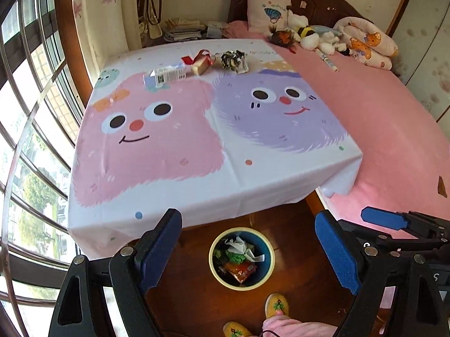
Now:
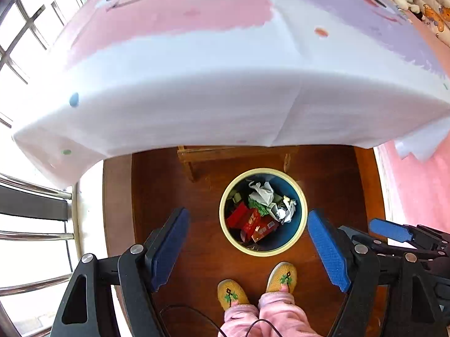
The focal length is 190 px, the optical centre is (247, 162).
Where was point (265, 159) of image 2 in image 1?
[233, 220]
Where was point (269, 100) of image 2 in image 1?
[229, 205]
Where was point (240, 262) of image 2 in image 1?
[235, 302]
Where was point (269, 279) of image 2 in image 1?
[265, 309]
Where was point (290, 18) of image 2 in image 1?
[232, 156]
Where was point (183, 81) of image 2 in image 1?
[195, 206]
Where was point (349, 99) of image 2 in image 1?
[266, 193]
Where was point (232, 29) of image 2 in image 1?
[207, 174]
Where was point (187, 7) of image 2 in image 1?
[179, 155]
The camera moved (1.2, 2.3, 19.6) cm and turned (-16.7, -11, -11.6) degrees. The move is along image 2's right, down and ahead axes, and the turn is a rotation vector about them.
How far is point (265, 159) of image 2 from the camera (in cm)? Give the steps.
In image 1: (233, 220)
Lens distortion: small
Corrected for the turn = (233, 220) rotated by (16.7, 11, 11.6) degrees = (264, 163)
Disparity in y = 163 − 159 = 4 px, too small to triangulate
Depth by eye ≈ 76.1 cm
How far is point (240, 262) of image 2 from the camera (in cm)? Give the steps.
In image 1: (235, 302)
Lens distortion: too large to triangulate
Depth by eye ≈ 64.6 cm
